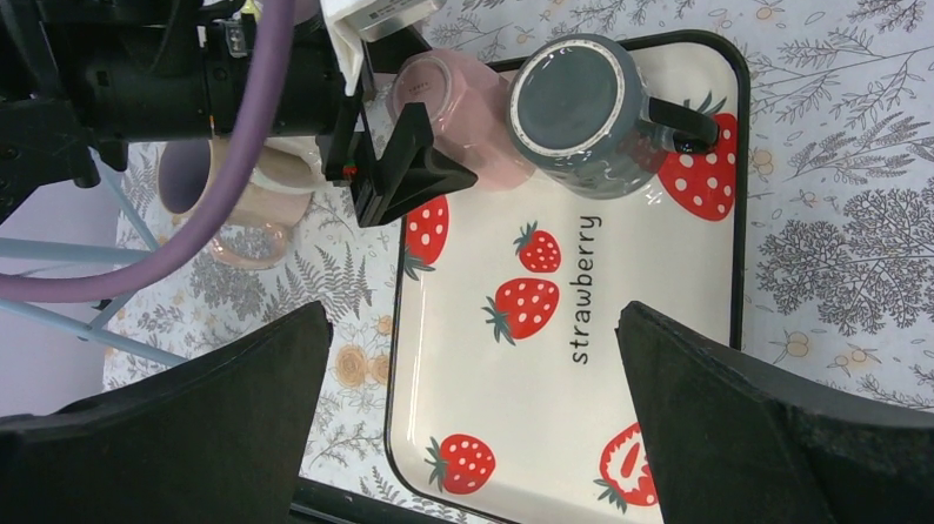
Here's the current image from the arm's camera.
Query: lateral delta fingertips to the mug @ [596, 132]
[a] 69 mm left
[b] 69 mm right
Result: [b]
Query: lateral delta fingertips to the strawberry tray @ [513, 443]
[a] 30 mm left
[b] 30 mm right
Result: [b]
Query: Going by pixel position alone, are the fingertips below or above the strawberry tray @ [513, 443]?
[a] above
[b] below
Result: [a]
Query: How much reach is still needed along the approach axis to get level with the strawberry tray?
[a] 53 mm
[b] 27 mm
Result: [a]
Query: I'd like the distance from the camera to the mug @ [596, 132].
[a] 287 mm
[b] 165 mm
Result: [a]
